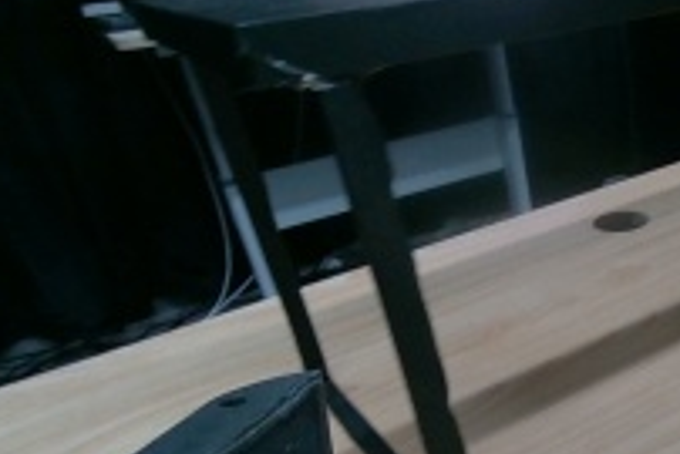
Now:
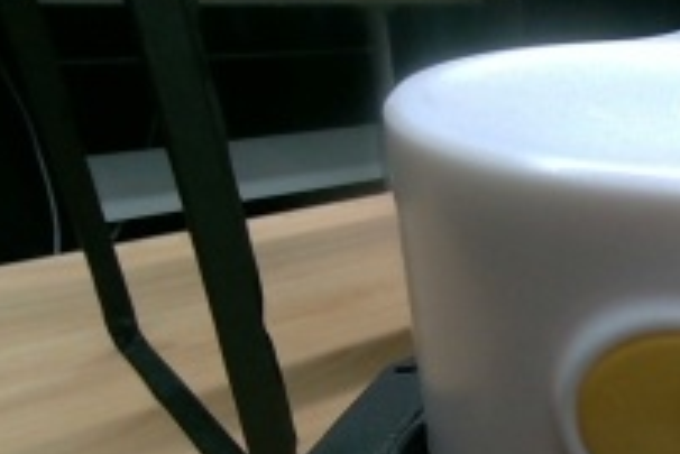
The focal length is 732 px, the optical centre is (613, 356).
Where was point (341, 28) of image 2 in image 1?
[463, 27]
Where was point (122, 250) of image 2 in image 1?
[308, 293]
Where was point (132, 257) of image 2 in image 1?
[317, 299]
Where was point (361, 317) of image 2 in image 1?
[511, 351]
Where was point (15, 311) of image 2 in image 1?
[234, 358]
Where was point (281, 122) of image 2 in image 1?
[414, 124]
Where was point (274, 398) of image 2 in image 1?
out of view
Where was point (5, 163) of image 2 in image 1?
[189, 185]
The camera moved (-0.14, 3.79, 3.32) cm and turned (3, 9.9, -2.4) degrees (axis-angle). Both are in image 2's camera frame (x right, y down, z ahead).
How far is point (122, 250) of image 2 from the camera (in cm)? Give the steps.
In image 1: (308, 293)
Lens distortion: small
Without the rotation = (308, 293) rotated by (-3, -9.9, 2.4) degrees = (150, 311)
Shift in y = 311 - 250 = 61 px
Pixels from centre = 311 - 356 = -45 px
Depth = (focal length · move down - pixels from centre · move ahead) / shift = (732 · 3.79 - (-45) · 3.32) / 61 = (2774.28 - (-149.4)) / 61 = 2923.68 / 61 = 47.9 cm
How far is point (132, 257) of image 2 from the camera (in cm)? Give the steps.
In image 1: (317, 299)
Lens distortion: small
Without the rotation = (317, 299) rotated by (-3, -9.9, 2.4) degrees = (161, 318)
Shift in y = 318 - 257 = 61 px
Pixels from centre = 318 - 356 = -38 px
Depth = (focal length · move down - pixels from centre · move ahead) / shift = (732 · 3.79 - (-38) · 3.32) / 61 = (2774.28 - (-126.16)) / 61 = 2900.44 / 61 = 47.5 cm
